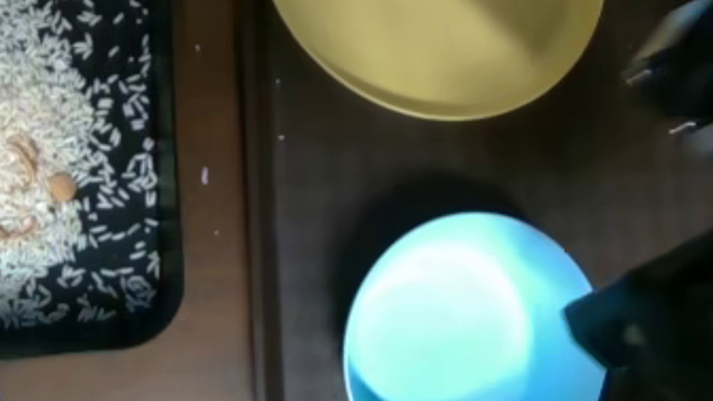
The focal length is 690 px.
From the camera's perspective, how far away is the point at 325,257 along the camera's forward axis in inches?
12.99

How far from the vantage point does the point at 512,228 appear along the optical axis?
313 mm

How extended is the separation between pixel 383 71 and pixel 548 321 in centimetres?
14.2

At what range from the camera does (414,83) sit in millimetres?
348

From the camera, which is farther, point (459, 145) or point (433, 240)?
point (459, 145)

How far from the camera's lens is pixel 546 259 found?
1.047ft

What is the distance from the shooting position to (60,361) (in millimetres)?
294

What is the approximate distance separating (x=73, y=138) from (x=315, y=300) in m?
0.13

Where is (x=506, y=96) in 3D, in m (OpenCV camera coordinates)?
(0.074, -0.053, 0.352)

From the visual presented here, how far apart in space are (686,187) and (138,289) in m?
0.29

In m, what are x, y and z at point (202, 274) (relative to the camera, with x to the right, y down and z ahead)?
(-0.071, 0.034, 0.314)

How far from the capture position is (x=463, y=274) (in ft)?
1.10

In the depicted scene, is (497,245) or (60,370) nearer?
(60,370)

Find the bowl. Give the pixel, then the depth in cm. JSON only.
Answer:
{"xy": [476, 355], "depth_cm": 33.8}

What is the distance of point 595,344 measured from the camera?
0.25 metres

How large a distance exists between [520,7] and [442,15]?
1.75 inches

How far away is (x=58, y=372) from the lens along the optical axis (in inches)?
11.57
